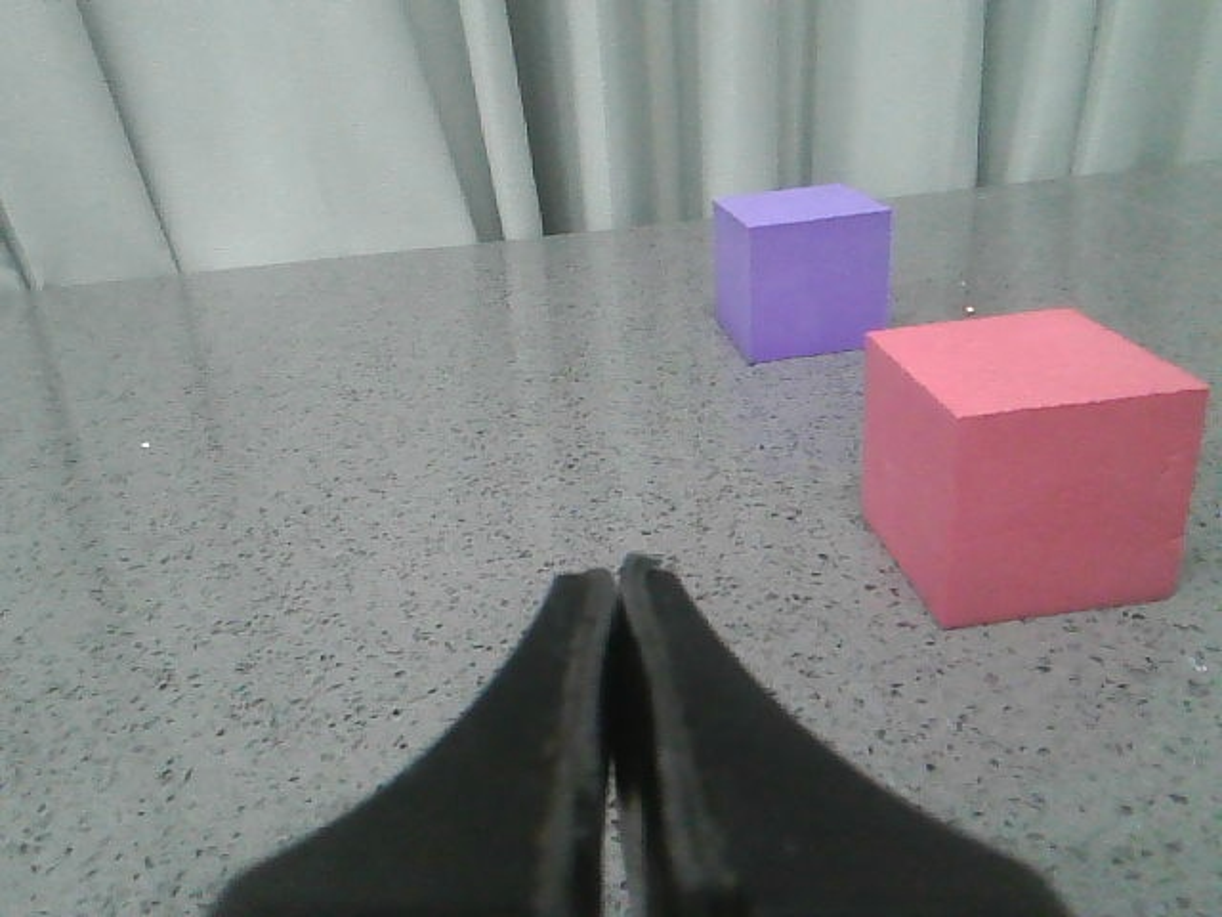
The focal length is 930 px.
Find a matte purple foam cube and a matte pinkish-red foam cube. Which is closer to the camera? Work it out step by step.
Matte purple foam cube: pixel (804, 253), depth ≈ 38.3 cm
Matte pinkish-red foam cube: pixel (1033, 440), depth ≈ 21.5 cm
Depths: 21.5 < 38.3
Closer: matte pinkish-red foam cube
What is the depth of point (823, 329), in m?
0.399
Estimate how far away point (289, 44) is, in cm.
57.9
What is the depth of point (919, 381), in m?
0.231
